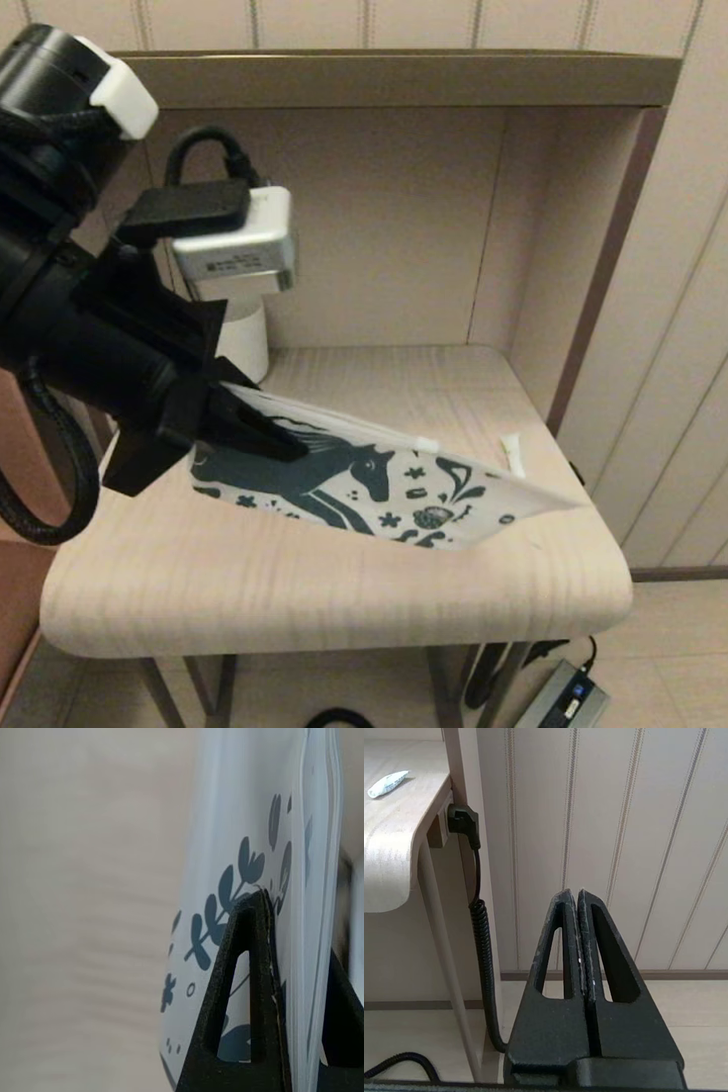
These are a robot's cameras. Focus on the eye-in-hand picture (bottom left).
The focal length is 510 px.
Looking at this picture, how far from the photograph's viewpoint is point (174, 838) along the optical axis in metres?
0.291

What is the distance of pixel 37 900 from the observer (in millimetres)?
305

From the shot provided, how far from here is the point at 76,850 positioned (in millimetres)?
304

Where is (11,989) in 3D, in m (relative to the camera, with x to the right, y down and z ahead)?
(-0.097, 0.046, 0.299)

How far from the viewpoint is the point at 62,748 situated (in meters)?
0.317

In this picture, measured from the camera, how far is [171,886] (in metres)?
0.287

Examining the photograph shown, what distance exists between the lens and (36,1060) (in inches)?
11.40

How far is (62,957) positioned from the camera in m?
0.295

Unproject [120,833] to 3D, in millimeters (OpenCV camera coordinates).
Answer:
(-35, -44, 300)

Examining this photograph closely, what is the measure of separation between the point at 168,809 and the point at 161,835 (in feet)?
0.051

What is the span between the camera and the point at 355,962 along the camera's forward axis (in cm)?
74.5

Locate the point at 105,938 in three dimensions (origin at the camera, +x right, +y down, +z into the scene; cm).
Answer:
(-4.2, 1.6, 29.1)

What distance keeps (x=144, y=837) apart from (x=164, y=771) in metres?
0.041

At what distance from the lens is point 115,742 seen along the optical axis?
31.0 centimetres
